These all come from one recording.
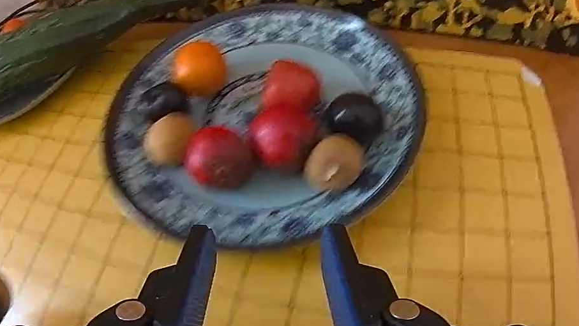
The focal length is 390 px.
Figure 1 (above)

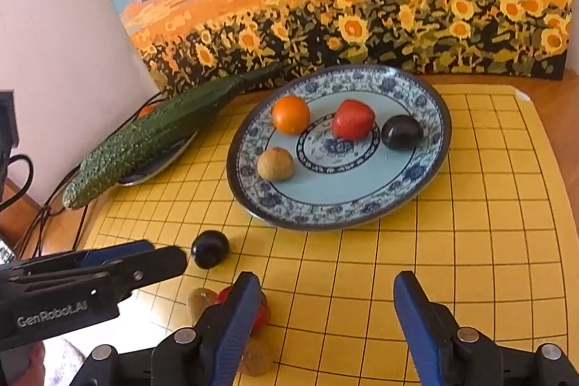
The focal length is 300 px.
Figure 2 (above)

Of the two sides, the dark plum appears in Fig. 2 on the right.
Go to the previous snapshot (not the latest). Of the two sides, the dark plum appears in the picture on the left.
